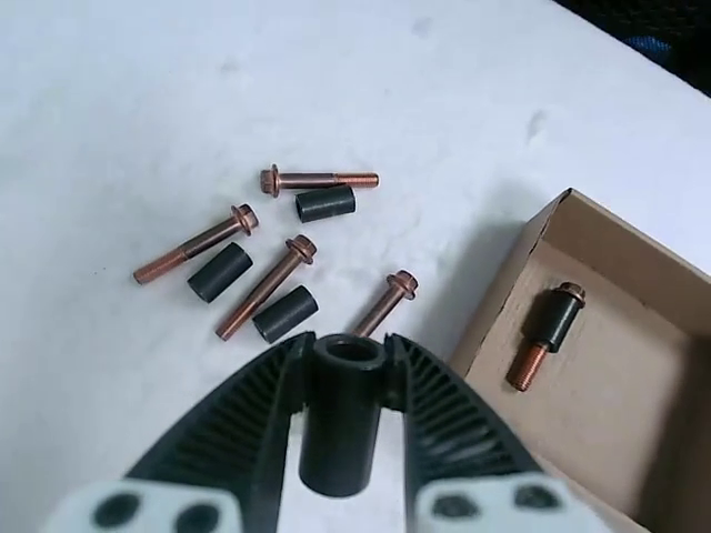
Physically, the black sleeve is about 4 centimeters in length.
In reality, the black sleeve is 2 centimeters wide.
